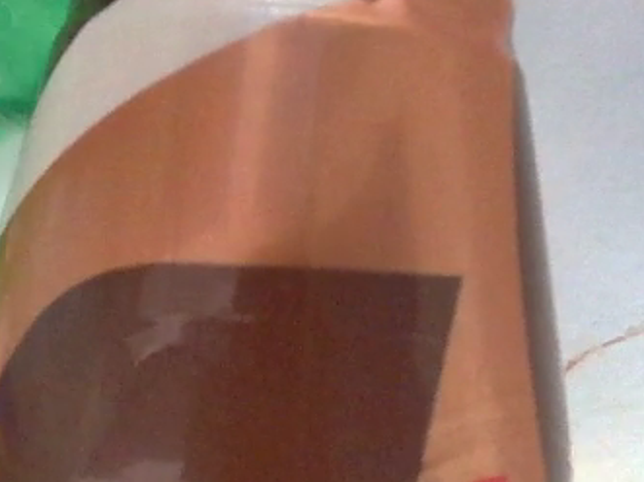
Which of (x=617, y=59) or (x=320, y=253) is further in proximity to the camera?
(x=617, y=59)

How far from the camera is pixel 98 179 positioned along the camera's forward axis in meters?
0.06

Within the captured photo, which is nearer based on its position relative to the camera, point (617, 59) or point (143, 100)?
point (143, 100)

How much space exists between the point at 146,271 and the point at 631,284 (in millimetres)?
71

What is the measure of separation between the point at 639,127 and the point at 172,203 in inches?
2.68

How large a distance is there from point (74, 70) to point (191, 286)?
21 mm

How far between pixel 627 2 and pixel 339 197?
0.203ft

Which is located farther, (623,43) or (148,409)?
(623,43)

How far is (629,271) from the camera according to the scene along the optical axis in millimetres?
103

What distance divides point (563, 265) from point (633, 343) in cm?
1.3

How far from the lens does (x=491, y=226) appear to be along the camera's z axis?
0.06 meters

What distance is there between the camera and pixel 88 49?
60mm

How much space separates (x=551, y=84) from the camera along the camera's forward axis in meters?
0.10

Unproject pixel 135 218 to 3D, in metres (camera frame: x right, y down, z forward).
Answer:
(-0.014, -0.002, 0.055)

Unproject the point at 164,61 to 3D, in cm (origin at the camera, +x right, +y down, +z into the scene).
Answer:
(-1.2, -1.3, 5.7)

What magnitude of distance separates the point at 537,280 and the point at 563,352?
5.0cm

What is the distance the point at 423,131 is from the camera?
0.06 m

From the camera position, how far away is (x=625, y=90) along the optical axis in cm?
10.0

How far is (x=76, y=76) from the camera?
60 millimetres

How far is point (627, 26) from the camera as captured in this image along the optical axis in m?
0.10

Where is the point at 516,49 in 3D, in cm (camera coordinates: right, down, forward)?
(2.4, -2.4, 10.3)
